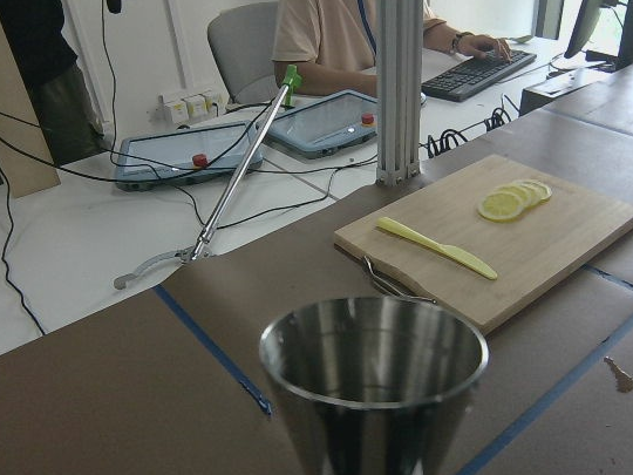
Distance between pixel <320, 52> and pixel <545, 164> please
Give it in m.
Roughly 0.869 m in a straight line.
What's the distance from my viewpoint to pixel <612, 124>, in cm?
It's roughly 95.8 cm from the lens.
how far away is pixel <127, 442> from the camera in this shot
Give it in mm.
It's about 473 mm away.
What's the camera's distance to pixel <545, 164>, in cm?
Maybe 84.9 cm.
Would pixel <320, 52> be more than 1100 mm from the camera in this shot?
Yep
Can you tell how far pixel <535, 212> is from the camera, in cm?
Its depth is about 70.3 cm.
